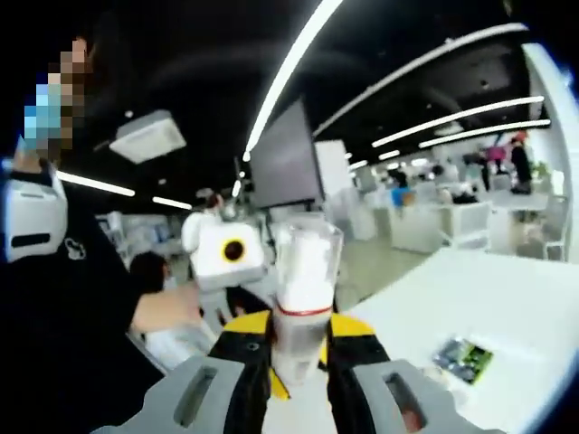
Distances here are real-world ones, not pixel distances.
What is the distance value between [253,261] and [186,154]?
4024 mm

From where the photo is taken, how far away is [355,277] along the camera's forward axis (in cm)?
248.7

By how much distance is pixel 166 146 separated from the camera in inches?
81.92

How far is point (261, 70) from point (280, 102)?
3.147 feet

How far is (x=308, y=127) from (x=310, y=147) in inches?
2.81

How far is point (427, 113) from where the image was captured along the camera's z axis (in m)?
3.154

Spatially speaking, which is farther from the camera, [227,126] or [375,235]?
[375,235]

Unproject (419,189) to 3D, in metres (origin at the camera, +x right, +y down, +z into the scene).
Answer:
(2.349, -0.746, 3.261)

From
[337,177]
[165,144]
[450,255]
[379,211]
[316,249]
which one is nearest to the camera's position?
[316,249]

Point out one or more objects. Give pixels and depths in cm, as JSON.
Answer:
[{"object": "bottle", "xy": [301, 303], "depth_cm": 8.6}]

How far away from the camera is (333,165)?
4588mm

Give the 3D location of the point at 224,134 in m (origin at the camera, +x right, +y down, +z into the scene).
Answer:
(-1.394, -1.688, 3.009)

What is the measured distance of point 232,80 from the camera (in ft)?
5.636

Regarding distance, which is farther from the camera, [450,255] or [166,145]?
[166,145]

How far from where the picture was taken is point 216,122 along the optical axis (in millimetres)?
2539

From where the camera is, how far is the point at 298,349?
0.312 feet

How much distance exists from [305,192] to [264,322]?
0.570 m

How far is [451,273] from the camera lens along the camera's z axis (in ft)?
2.132
